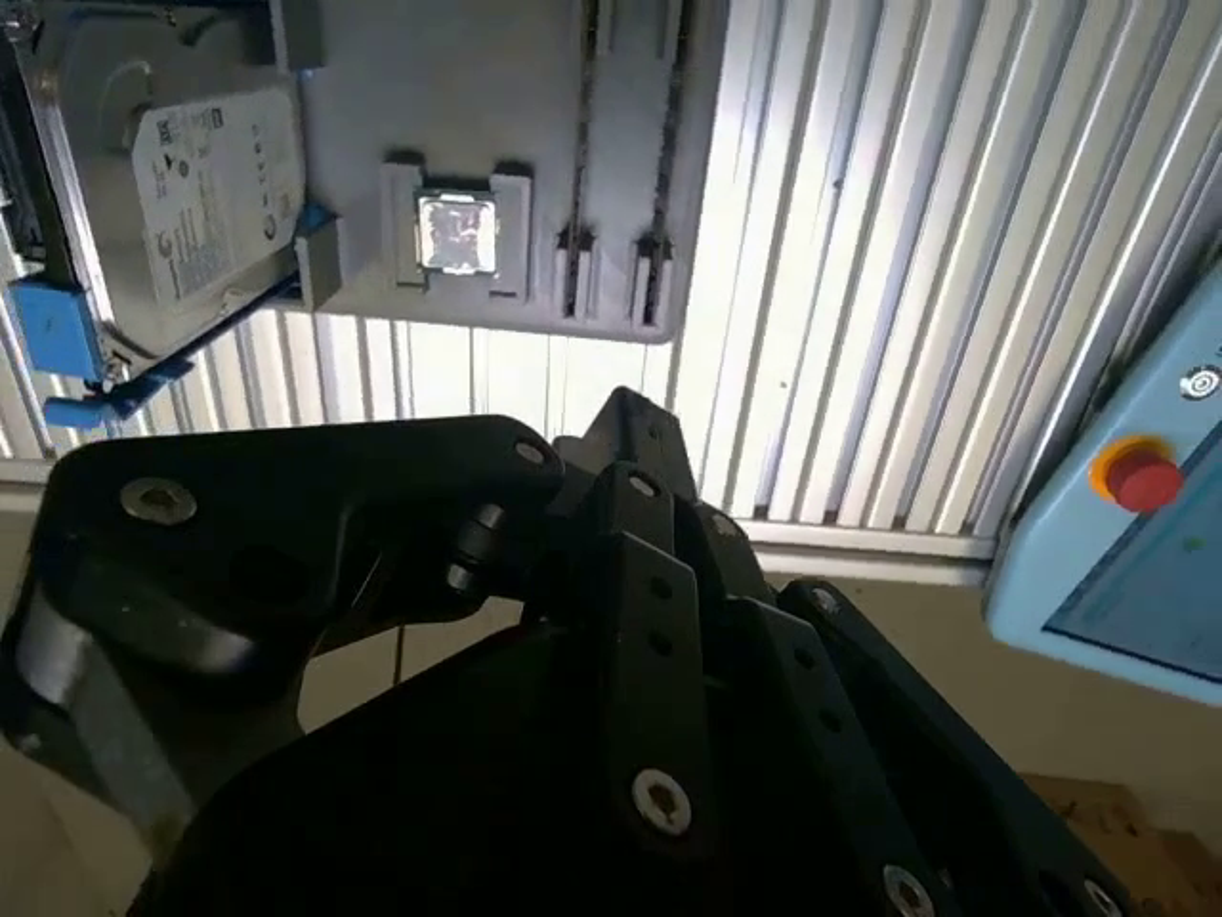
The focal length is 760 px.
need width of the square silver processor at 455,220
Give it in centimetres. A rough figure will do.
3 cm
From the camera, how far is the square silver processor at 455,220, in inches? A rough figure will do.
13 in
